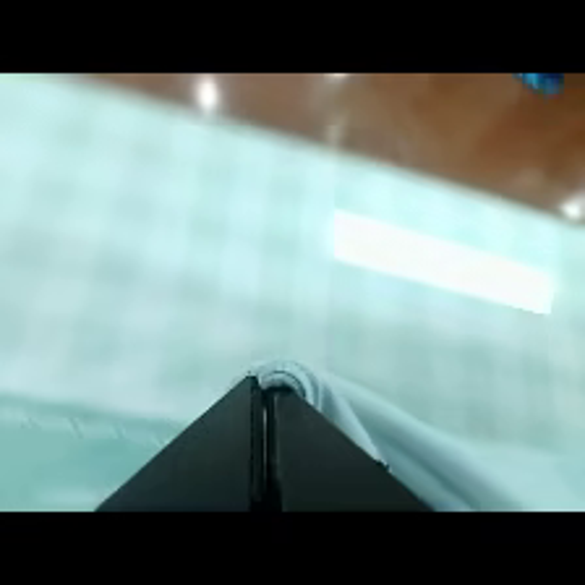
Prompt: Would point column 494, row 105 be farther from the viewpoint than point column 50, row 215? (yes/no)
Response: yes

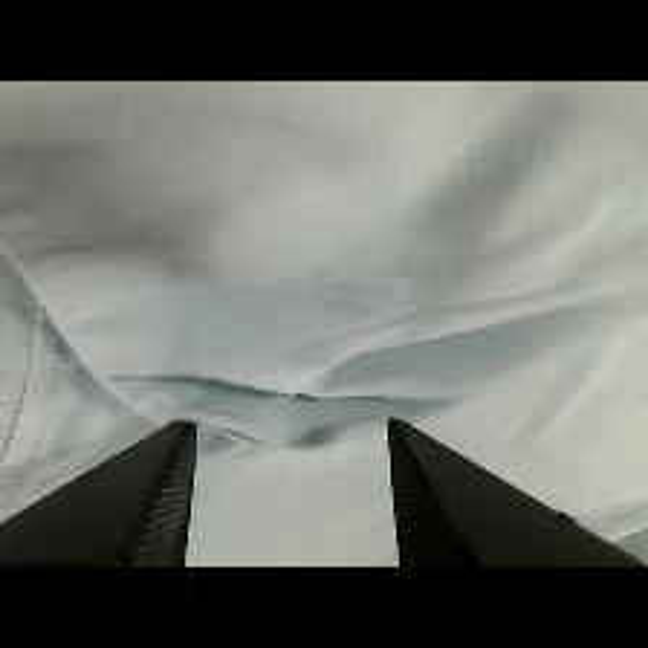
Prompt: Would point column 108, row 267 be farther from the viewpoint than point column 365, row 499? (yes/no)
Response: no

